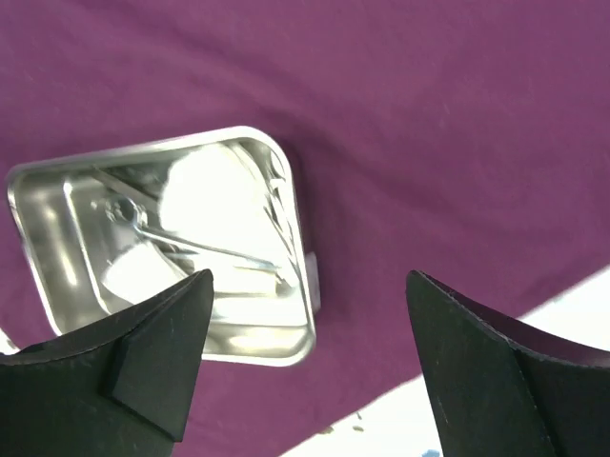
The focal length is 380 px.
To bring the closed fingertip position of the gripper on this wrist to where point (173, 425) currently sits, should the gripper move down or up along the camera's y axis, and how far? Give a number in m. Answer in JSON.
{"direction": "down", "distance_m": 0.037}

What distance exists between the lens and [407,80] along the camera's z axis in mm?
222

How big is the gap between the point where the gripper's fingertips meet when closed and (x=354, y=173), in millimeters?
118

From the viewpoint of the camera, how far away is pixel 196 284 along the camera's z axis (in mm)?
127

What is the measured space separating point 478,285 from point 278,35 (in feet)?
0.676

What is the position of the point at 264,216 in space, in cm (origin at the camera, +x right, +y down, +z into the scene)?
(-3.5, -1.3, 27.1)

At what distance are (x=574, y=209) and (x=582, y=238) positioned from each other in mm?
18

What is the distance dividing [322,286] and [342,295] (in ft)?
0.053

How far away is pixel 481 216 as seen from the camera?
0.232 m

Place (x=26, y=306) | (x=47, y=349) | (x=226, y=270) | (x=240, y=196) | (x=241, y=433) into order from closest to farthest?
(x=47, y=349) < (x=240, y=196) < (x=226, y=270) < (x=241, y=433) < (x=26, y=306)

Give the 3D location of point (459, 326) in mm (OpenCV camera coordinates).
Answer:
(37, 23, 95)

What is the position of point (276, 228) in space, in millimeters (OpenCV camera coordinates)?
(-26, -5, 272)

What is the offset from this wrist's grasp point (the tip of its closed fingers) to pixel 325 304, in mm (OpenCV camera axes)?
(11, 34, 131)

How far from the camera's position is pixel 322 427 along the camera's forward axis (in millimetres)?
316

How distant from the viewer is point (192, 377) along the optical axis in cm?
12.3

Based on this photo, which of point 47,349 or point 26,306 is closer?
point 47,349

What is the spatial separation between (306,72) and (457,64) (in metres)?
0.091

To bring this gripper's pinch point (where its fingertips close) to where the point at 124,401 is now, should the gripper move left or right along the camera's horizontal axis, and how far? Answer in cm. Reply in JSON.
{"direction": "left", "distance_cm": 3.8}

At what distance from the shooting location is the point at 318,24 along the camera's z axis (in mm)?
228

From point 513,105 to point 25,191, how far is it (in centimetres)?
35.1

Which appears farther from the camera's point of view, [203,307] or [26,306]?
[26,306]

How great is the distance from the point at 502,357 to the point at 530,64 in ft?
0.633

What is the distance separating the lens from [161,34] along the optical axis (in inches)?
10.17

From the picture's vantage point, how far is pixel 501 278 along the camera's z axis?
239 millimetres

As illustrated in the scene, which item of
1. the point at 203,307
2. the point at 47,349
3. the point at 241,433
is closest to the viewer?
the point at 47,349

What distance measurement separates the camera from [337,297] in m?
0.276
